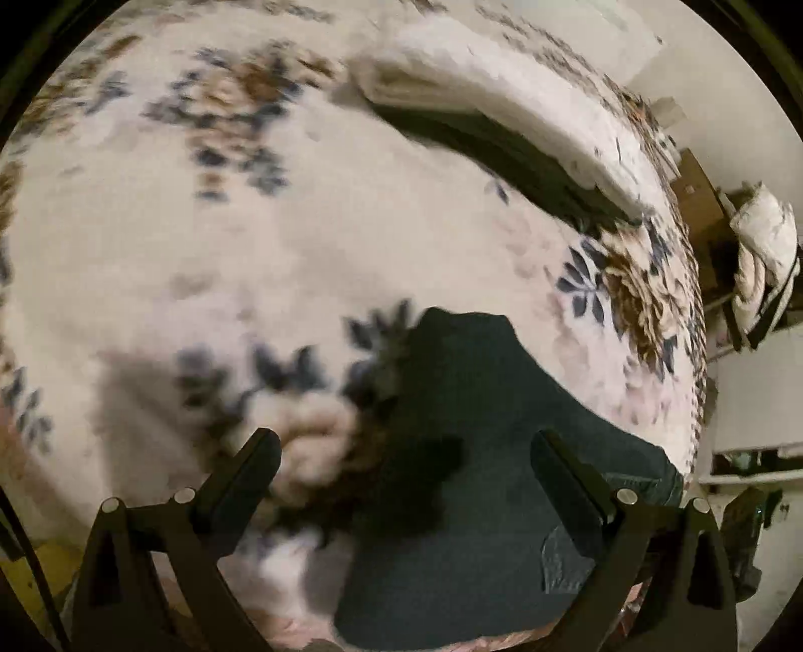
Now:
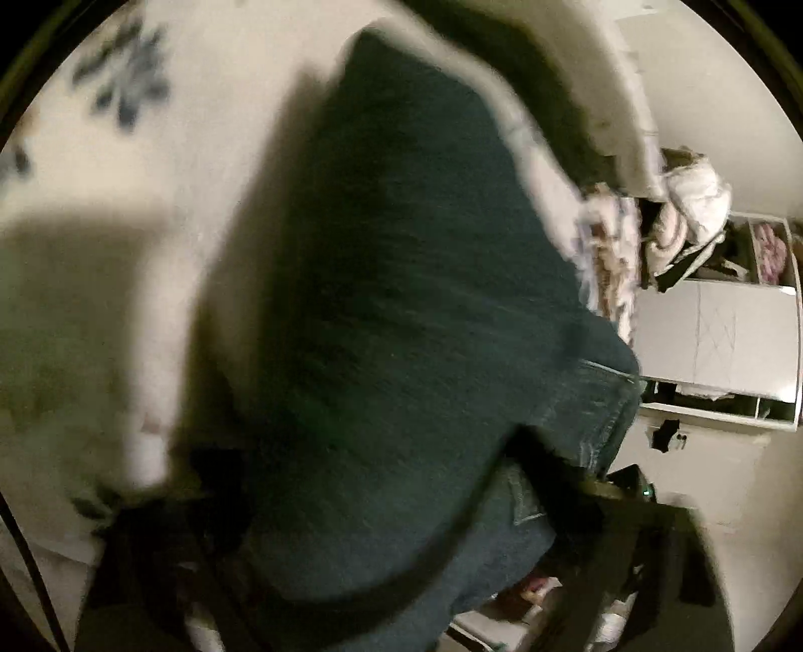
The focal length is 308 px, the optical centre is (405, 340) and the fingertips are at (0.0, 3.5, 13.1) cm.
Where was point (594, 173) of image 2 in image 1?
[599, 211]
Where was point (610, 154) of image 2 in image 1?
[594, 185]
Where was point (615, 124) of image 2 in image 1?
[576, 158]
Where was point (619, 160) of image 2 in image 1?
[600, 187]
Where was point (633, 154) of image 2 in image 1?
[602, 176]
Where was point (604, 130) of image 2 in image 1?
[577, 169]
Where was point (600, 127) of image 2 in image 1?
[574, 168]
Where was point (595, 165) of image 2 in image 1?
[597, 203]
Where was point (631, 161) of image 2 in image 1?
[606, 184]
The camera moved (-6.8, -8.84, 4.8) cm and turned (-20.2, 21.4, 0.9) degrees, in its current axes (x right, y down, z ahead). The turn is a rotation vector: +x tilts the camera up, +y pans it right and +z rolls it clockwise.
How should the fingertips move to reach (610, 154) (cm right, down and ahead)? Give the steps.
Same point in image 1: (594, 185)
Lens distortion: too large to triangulate
Estimated depth ≈ 17.0 cm
Right of the camera ≈ 16.2 cm
Down from the camera ≈ -14.7 cm
From the fingertips = (right, down, depth) - fingertips = (16.2, -14.7, 17.0) - (0.0, 3.5, 13.1) = (16.2, -18.2, 3.9) cm
If I closed now, would that point be between the fingertips? no
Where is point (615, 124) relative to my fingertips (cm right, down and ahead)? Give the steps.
Same point in image 1: (576, 158)
Lens distortion: too large to triangulate
Estimated depth ≈ 13.4 cm
Right of the camera ≈ 14.4 cm
Down from the camera ≈ -14.9 cm
From the fingertips = (right, down, depth) - fingertips = (14.4, -14.9, 13.4) - (0.0, 3.5, 13.1) = (14.4, -18.4, 0.3) cm
If I closed now, would that point be between the fingertips? no
